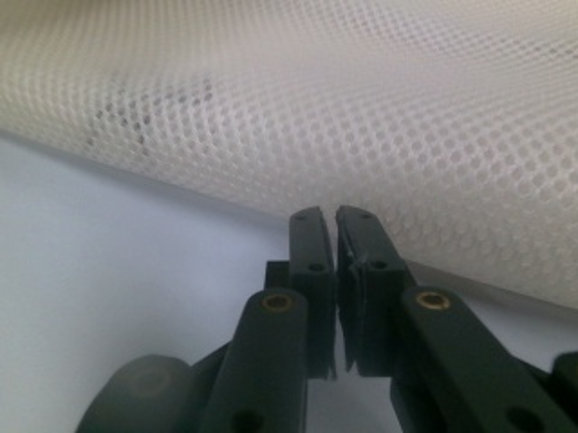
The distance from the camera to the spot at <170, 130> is 0.12 metres.
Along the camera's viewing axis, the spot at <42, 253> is 0.14 metres out.
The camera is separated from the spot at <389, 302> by 0.07 metres.
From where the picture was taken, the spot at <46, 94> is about 0.14 metres away.
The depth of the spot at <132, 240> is 0.14 metres.
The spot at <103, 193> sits 0.14 metres from the camera.
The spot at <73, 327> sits 0.12 metres from the camera.
